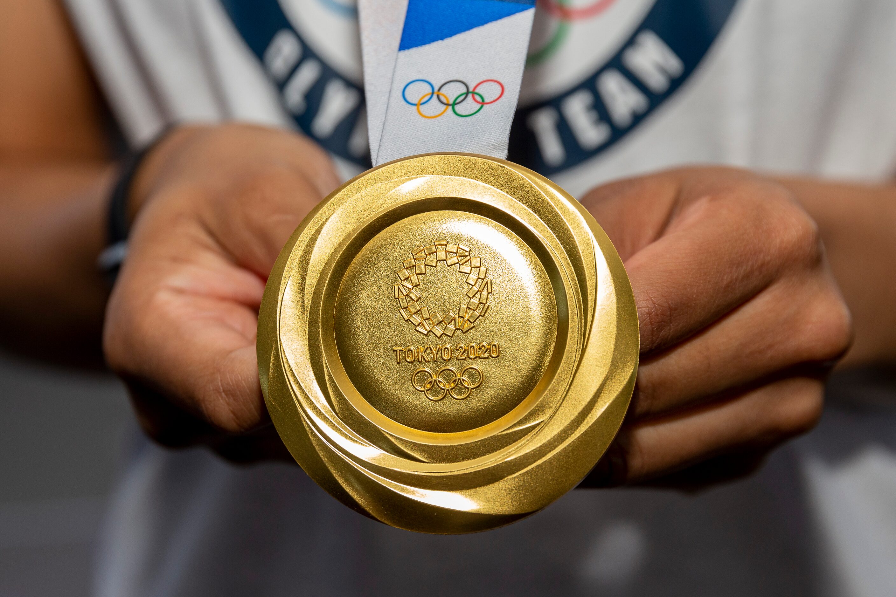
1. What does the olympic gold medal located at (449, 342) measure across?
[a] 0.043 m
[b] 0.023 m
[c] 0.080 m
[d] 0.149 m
[c]
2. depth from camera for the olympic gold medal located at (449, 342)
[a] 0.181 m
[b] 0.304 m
[a]
